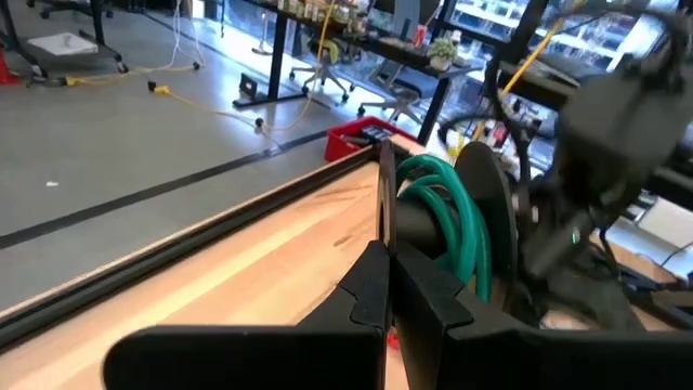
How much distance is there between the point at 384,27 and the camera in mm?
2401

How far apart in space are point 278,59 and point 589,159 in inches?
122.93

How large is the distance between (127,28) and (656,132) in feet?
15.786

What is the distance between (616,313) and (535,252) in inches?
2.50

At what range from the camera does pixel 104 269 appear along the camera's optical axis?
351mm

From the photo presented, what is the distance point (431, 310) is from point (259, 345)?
38 mm

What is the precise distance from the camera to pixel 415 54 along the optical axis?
1.910 m

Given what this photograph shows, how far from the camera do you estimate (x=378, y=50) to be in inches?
80.28

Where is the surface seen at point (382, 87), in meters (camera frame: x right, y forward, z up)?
(0.311, 3.313, 1.052)

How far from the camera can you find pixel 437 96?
2224mm

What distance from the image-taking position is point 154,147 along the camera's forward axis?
6.875 ft

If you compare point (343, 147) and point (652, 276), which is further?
point (343, 147)

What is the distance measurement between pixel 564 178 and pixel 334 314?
0.809ft

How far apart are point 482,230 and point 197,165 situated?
2.170 metres

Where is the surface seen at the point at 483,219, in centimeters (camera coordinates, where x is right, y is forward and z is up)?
(4.7, 12.2, -0.7)

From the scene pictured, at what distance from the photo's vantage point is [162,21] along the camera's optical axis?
4387 mm

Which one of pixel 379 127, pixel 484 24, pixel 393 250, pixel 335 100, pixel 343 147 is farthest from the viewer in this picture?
pixel 335 100

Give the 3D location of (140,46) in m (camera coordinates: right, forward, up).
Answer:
(-2.098, 3.470, 1.525)

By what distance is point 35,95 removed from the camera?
2.244m

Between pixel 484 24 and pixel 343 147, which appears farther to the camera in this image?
pixel 484 24

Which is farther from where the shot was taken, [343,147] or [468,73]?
[343,147]

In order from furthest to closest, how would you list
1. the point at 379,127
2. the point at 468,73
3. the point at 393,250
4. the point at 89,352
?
the point at 379,127 > the point at 468,73 > the point at 89,352 > the point at 393,250

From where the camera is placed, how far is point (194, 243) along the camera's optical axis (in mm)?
408
